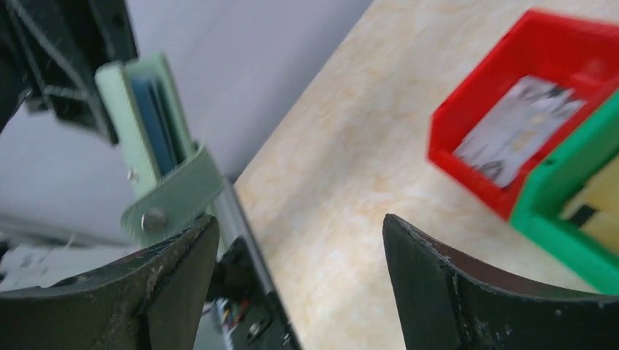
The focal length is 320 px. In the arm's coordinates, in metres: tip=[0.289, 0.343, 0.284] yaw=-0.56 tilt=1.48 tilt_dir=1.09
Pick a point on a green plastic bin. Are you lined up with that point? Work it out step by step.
Green plastic bin: at (587, 149)
Spot straight below the gripper: (471, 307)
Gap right in the image ≈ 0.138 m
Gap up in the image ≈ 0.092 m
Image right, in the arm's axes = (cos(yaw), sin(yaw)) = (cos(-0.56), sin(-0.56)) = (0.847, -0.531)
Image up, in the arm's axes = (-sin(yaw), cos(yaw)) = (0.531, 0.847)
Move = gap right · image right + gap up · image up = 0.138 · (0.847, -0.531) + 0.092 · (0.531, 0.847) = (0.166, 0.005) m
New position = tip + move = (0.289, 0.343) + (0.166, 0.005) = (0.455, 0.348) m
Distance to move = √(0.166² + 0.005²) = 0.166 m
Lined up (within 0.02 m)? 0.166 ≥ 0.02, so no
